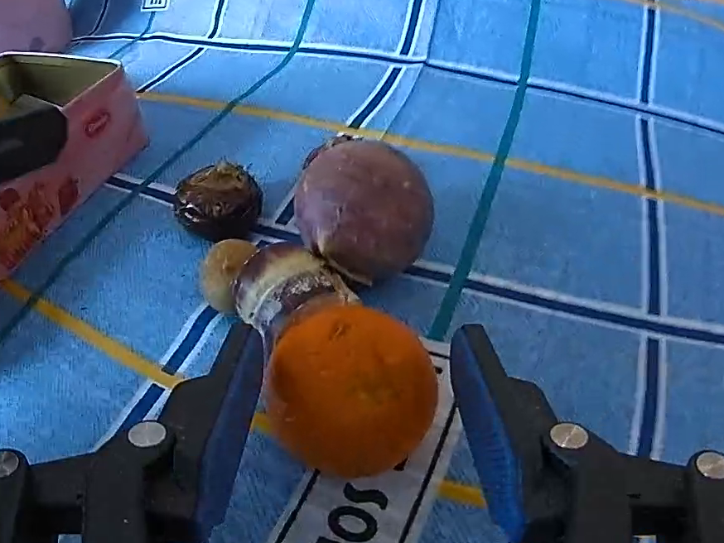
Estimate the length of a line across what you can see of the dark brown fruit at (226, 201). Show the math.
Actual size ≈ 3.7 cm
Edge pixels: (173, 201), (263, 201)
Size in the image = 263 - 173 = 90 px
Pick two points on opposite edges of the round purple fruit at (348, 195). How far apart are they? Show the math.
Actual size ≈ 5.0 cm
Edge pixels: (304, 164), (423, 250)
Size in the image = √((423 - 304)² + (250 - 164)²) = 147 px
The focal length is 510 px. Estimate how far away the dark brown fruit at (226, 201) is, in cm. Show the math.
Depth = focal length × actual size / size in the image = 510 × 3.7 / 90 = 21.0 cm
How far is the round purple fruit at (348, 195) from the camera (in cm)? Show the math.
Depth = focal length × actual size / size in the image = 510 × 5.0 / 147 = 17.3 cm
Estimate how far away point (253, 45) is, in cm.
35.0
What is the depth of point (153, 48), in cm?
37.0
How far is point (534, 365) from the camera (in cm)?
15.4
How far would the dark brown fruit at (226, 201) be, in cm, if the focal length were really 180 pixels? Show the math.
Depth = focal length × actual size / size in the image = 180 × 3.7 / 90 = 7.4 cm
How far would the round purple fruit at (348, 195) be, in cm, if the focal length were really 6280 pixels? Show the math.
Depth = focal length × actual size / size in the image = 6280 × 5.0 / 147 = 213.6 cm
